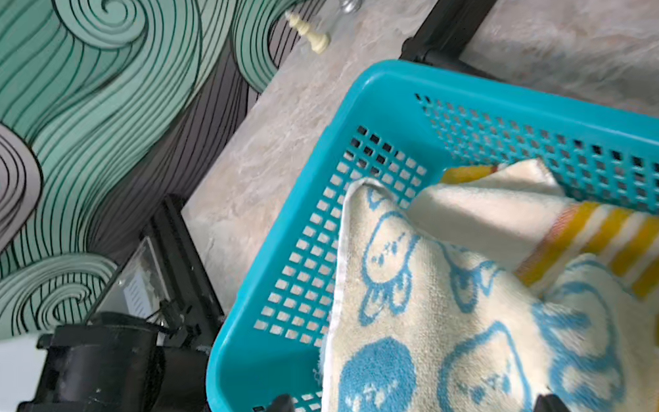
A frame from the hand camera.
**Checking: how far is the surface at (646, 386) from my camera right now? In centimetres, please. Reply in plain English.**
The camera sees the surface at (646, 386) at a depth of 15 centimetres.

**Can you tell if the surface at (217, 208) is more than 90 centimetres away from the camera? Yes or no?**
no

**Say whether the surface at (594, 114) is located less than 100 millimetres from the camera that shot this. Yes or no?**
no

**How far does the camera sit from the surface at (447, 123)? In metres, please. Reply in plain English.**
In this image, the depth of the surface at (447, 123) is roughly 0.32 metres.

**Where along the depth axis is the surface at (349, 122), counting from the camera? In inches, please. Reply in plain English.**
The camera is separated from the surface at (349, 122) by 13 inches.

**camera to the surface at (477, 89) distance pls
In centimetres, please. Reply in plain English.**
The surface at (477, 89) has a depth from the camera of 26 centimetres.

